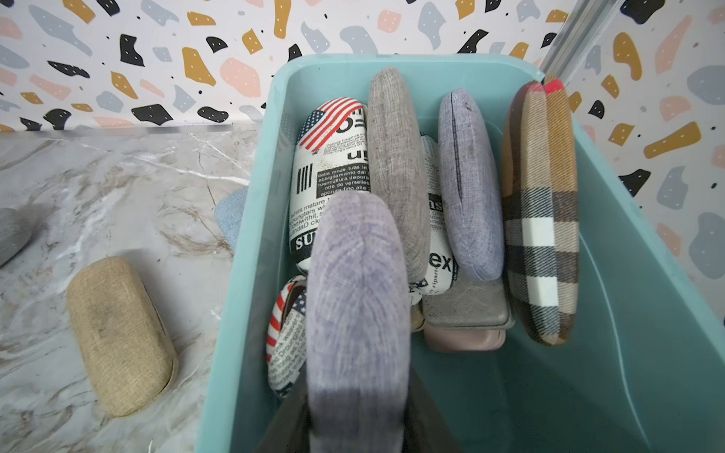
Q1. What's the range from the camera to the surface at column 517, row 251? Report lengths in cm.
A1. About 16.9 cm

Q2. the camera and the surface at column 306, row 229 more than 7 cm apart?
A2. Yes

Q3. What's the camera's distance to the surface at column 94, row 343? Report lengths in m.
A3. About 0.231 m

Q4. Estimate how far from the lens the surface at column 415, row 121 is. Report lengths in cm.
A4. About 17.6 cm

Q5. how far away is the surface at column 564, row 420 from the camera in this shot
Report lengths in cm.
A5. About 18.7 cm

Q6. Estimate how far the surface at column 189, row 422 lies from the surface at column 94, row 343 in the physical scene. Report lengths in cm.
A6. About 11.1 cm

